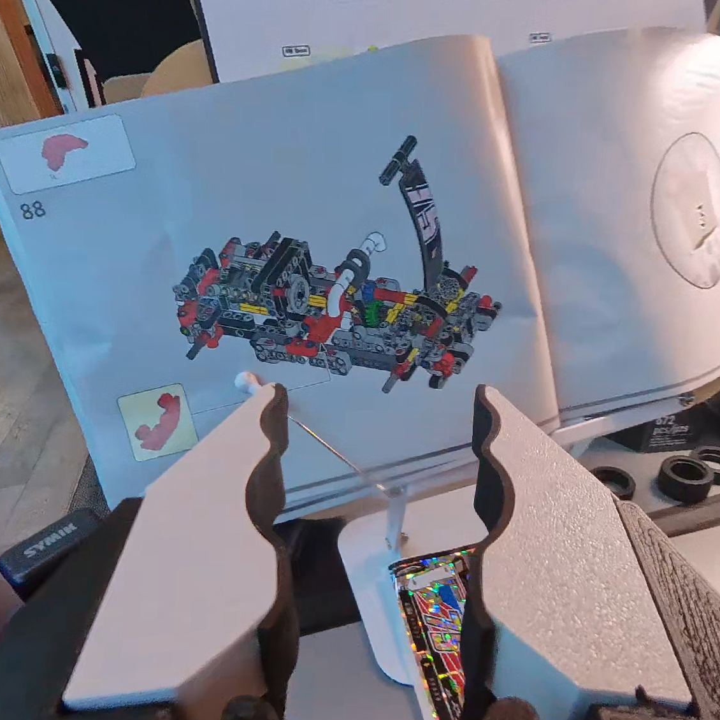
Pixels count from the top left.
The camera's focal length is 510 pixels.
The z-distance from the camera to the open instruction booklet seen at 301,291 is 10.1 in.
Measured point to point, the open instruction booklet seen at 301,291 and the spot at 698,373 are 9.0 in apart.
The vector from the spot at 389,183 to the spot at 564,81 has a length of 4.3 in.
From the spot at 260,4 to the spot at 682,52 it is 8.7 in.
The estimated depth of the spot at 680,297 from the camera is 11.4 in.
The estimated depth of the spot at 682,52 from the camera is 11.6 in.
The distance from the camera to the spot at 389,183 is 10.1 in.
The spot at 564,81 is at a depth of 11.1 in.
